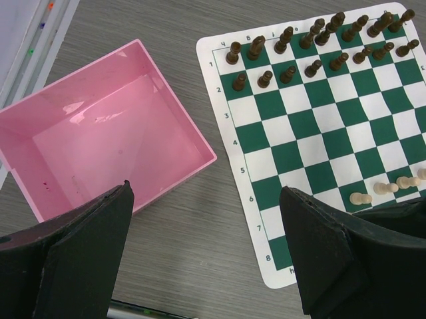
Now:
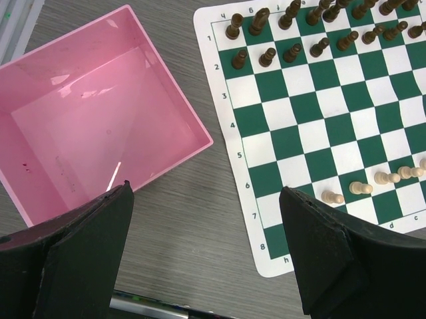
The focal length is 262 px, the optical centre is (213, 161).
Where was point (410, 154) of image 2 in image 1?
[407, 165]
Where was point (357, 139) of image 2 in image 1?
[354, 152]
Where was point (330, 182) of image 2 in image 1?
[331, 193]
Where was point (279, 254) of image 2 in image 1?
[284, 265]
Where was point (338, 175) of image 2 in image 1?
[338, 186]
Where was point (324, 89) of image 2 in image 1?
[320, 106]
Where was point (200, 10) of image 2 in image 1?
[201, 40]
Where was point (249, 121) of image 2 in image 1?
[251, 138]
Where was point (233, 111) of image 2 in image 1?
[235, 130]
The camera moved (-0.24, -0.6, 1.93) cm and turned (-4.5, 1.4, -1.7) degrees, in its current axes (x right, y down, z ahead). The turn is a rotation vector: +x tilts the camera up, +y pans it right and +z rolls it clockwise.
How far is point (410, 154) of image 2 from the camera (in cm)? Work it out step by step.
In image 1: (407, 165)
Lens distortion: small
Corrected for the turn = (407, 165) rotated by (4.5, -1.4, 1.7) degrees = (398, 150)
Disparity in x = 398 - 410 = -12 px
Pixels from centre = 398 - 213 = 185 px
Depth = (focal length * move right - pixels from centre * move ahead) / disparity = (262 * (-0.24) - 185 * 1.93) / (-12) = (-62.88 - 357.05) / (-12) = -419.93 / (-12) = 35.0 cm
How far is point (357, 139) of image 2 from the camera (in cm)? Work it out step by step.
In image 1: (354, 152)
Lens distortion: small
Corrected for the turn = (354, 152) rotated by (4.5, -1.4, 1.7) degrees = (347, 136)
Disparity in x = 347 - 357 = -10 px
Pixels from centre = 347 - 213 = 134 px
Depth = (focal length * move right - pixels from centre * move ahead) / disparity = (262 * (-0.24) - 134 * 1.93) / (-10) = (-62.88 - 258.62) / (-10) = -321.5 / (-10) = 32.1 cm
